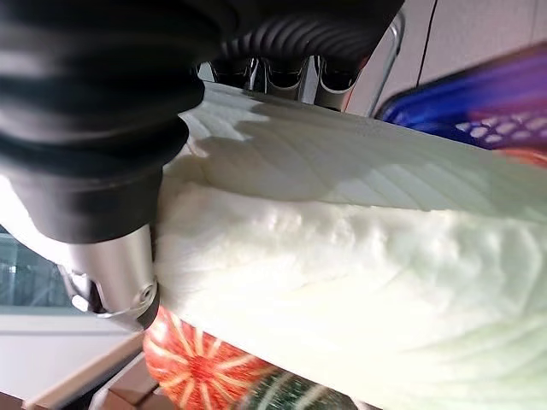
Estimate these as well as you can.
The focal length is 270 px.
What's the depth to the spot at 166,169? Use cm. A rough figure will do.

8 cm

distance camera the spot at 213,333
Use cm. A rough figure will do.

10 cm

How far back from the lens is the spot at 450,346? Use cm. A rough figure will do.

8 cm

